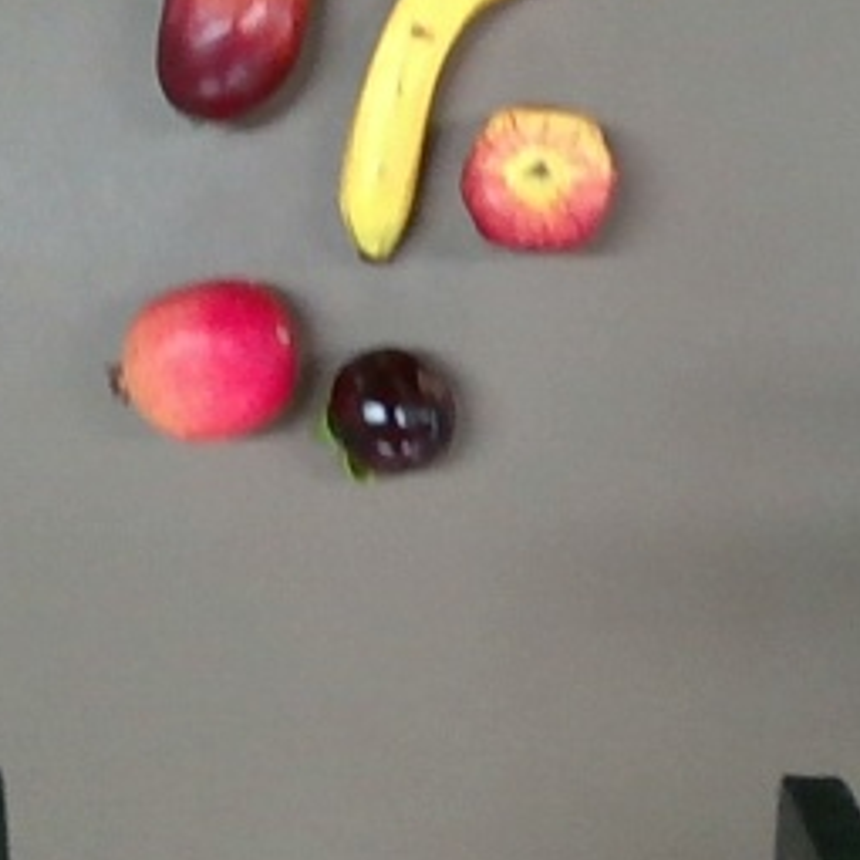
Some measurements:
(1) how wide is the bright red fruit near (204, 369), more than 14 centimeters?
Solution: No.
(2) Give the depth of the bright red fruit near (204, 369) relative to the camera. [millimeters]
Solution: Its depth is about 578 millimeters.
